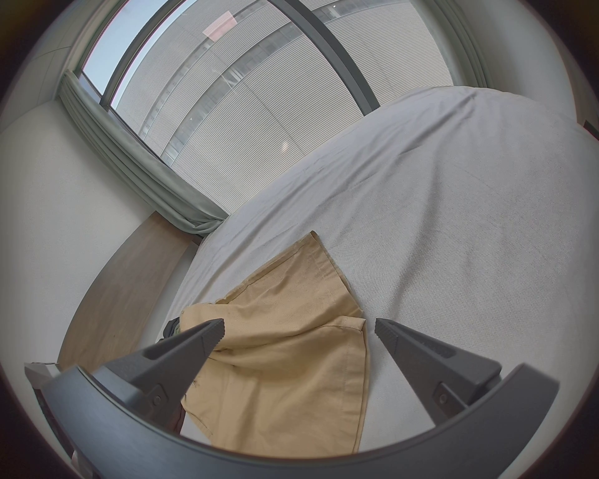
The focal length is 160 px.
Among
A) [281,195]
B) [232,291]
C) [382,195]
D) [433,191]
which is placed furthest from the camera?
[281,195]

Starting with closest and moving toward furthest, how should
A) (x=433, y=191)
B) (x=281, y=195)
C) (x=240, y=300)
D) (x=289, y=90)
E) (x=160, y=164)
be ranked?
(x=433, y=191), (x=240, y=300), (x=281, y=195), (x=289, y=90), (x=160, y=164)

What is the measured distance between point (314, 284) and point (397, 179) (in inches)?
10.32

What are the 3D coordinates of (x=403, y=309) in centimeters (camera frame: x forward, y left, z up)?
(15.1, -11.6, -7.8)

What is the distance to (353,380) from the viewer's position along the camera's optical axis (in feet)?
0.413

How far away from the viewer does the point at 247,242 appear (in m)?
0.557

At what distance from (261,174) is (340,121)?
67.1 centimetres

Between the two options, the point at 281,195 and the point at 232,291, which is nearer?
the point at 232,291

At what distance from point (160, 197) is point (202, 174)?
36.8cm

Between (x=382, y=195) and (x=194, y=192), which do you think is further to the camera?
(x=194, y=192)

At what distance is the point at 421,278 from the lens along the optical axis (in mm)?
159

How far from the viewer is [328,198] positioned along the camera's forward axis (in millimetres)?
403

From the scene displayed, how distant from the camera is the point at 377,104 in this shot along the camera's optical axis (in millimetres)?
731

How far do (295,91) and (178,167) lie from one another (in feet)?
3.319

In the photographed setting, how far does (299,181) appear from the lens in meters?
0.647

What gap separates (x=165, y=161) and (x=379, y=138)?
1.438 meters

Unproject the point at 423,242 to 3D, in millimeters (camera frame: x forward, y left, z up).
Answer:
(179, -164, -4)

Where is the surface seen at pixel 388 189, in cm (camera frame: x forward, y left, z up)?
(28.4, -17.5, 9.8)

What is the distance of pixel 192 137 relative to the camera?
903mm

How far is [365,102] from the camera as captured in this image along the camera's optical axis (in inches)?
29.71

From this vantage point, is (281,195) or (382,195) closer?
(382,195)

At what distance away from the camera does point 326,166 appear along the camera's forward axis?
56.8 centimetres

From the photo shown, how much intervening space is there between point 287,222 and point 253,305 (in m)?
0.255
